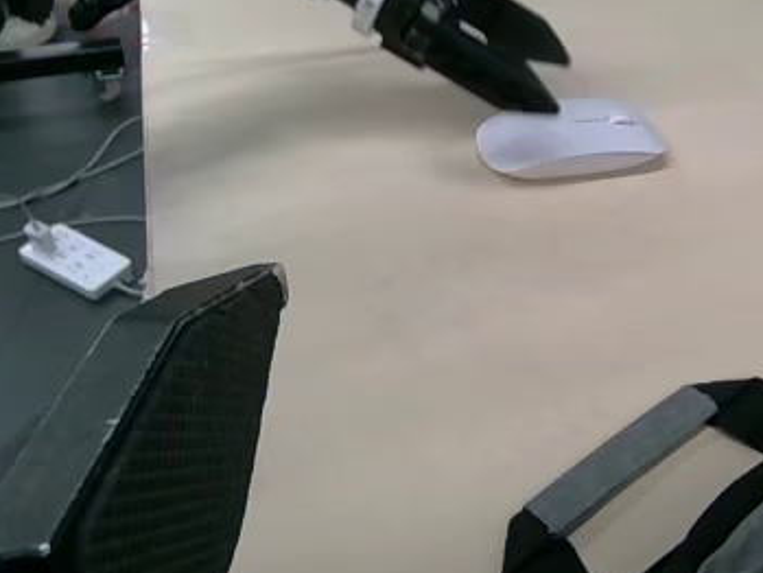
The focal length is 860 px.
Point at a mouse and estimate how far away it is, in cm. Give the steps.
Location: (595, 138)
Opposite edges: (477, 145), (654, 132)
Apparent size = sqrt((654 - 477)**2 + (145 - 132)**2) = 177 px
Real size ~ 10.3 cm
Depth = focal length * real size / apparent size = 860 * 10.3 / 177 = 50.0 cm
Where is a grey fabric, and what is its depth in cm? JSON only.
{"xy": [659, 434], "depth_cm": 32.8}
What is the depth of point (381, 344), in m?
0.356
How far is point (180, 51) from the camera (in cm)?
52.6
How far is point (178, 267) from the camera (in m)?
0.376
